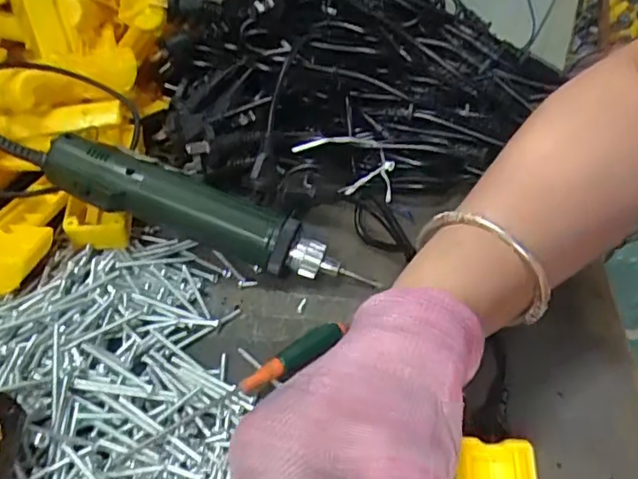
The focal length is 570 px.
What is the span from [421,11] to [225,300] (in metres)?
0.338

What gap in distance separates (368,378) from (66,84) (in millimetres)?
425

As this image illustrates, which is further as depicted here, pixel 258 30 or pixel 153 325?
pixel 258 30

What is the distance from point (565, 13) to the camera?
642mm

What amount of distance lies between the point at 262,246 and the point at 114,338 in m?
0.116

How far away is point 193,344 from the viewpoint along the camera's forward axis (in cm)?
37.2

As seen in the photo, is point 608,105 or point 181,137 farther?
point 181,137

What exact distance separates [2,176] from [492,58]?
447 mm

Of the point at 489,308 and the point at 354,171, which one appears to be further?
the point at 354,171

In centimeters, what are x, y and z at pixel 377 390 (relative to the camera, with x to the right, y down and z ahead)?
(2.0, 5.1, 19.3)

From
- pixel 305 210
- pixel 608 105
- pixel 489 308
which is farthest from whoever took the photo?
pixel 305 210

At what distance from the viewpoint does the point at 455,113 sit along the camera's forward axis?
0.515 m

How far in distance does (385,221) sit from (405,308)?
0.669 feet

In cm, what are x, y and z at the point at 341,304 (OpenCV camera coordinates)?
(1.6, 4.5, 39.9)

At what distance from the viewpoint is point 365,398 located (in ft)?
0.627

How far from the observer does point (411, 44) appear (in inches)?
19.92

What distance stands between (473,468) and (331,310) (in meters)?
0.156

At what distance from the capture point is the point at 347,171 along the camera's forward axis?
19.94 inches

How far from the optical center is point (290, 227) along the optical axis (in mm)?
413

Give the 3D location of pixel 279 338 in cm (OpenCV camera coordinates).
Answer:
(-2.6, 6.4, 37.5)

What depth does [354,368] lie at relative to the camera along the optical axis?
0.201 metres

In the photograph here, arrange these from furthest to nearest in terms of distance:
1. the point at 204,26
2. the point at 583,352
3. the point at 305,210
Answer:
the point at 204,26 > the point at 305,210 > the point at 583,352

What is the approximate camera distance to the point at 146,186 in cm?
41.1
